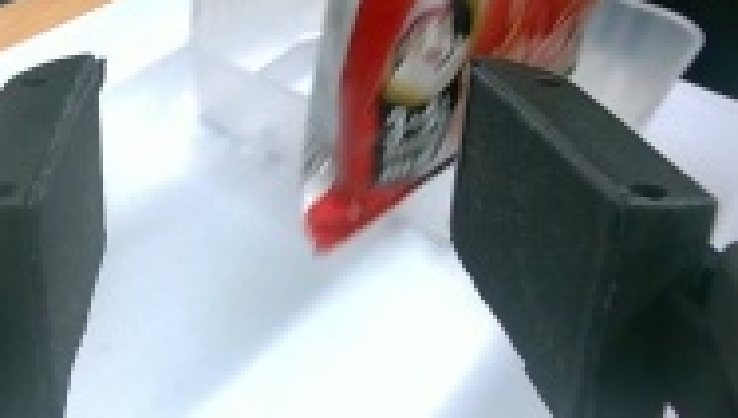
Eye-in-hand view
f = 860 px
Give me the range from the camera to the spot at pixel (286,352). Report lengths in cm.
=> 36.9 centimeters from the camera.
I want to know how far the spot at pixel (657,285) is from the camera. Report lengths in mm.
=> 84 millimeters, roughly.
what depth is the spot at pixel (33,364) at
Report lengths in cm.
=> About 7.8 centimeters from the camera.
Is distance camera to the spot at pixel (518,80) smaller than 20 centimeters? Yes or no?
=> Yes.
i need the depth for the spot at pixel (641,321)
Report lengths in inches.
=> 3.4 inches from the camera.
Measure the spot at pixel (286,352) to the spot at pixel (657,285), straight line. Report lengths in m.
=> Best guess: 0.297 meters.
